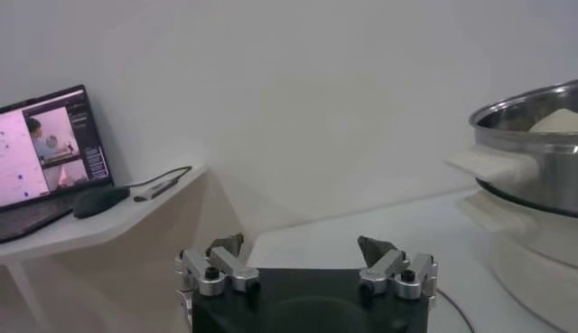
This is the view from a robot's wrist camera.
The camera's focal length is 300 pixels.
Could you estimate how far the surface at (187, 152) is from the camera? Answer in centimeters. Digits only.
73.0
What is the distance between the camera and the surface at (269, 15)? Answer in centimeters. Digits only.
63.3
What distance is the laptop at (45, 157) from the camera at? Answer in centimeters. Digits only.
74.1
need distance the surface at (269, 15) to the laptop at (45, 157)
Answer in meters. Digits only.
0.652
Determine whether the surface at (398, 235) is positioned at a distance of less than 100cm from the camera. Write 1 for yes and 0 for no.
1
